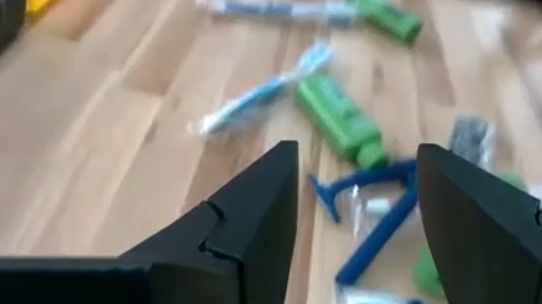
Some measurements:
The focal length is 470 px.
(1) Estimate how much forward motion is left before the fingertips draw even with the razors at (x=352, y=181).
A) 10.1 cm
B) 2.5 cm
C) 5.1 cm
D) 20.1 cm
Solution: D
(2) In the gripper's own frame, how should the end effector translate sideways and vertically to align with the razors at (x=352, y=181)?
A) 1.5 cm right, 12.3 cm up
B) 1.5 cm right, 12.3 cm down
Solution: B
